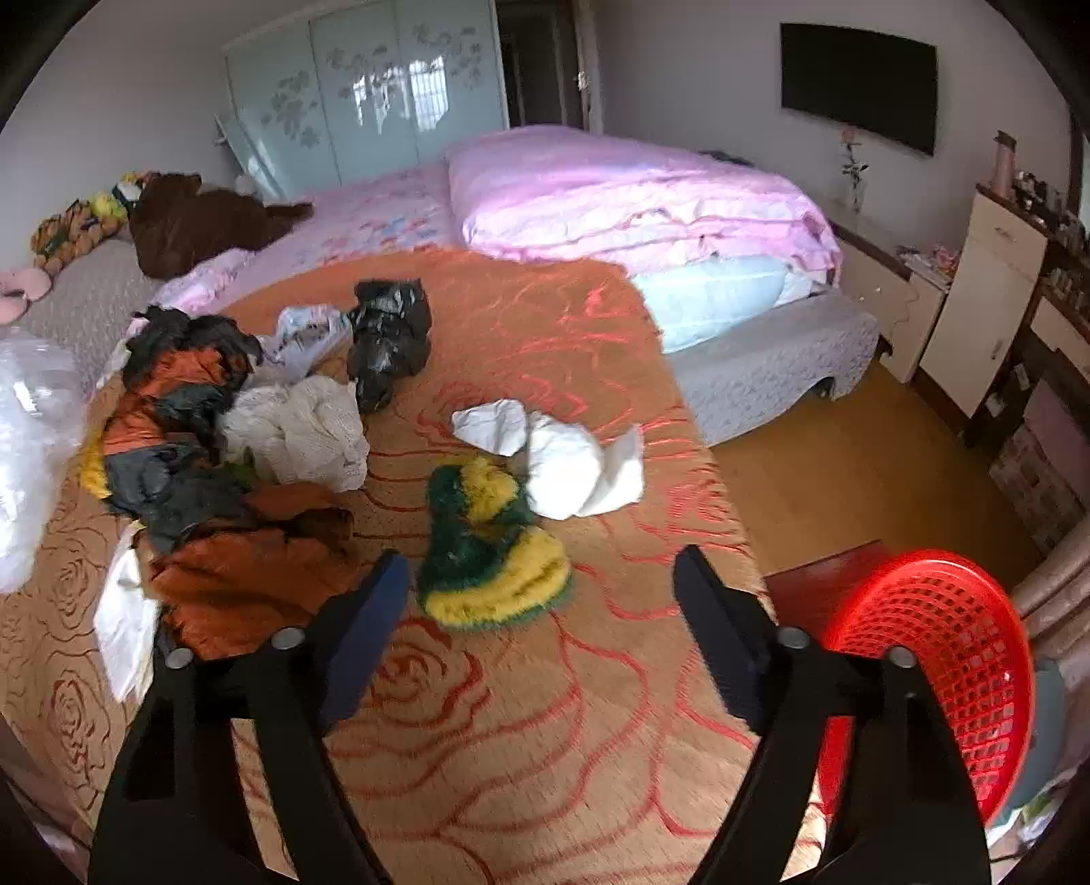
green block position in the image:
not found
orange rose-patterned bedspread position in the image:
532,743
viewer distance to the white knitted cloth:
14 cm
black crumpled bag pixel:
389,341
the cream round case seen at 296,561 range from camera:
not in frame
